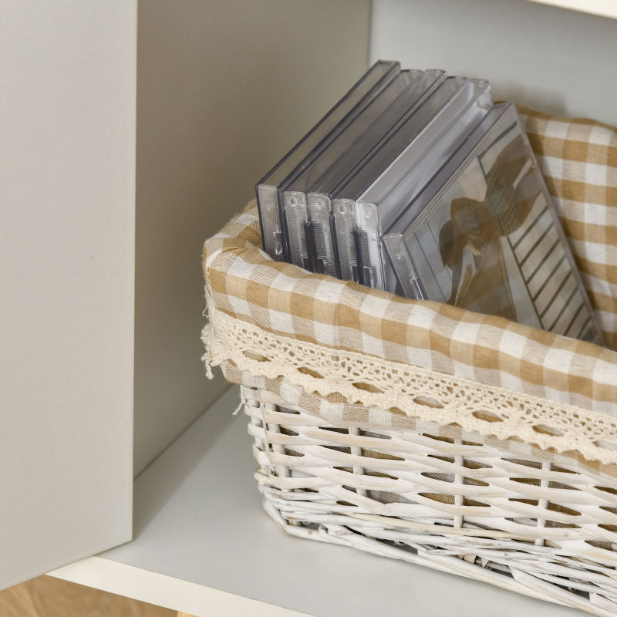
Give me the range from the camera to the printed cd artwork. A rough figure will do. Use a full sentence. The printed cd artwork is at a depth of 0.63 metres.
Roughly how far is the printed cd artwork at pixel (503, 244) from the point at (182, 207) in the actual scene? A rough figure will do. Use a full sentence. The point at (182, 207) lies at a distance from the printed cd artwork at pixel (503, 244) of about 0.16 metres.
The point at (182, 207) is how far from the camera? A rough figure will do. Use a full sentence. The depth of the point at (182, 207) is 0.60 metres.
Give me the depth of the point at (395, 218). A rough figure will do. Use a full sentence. The depth of the point at (395, 218) is 0.55 metres.
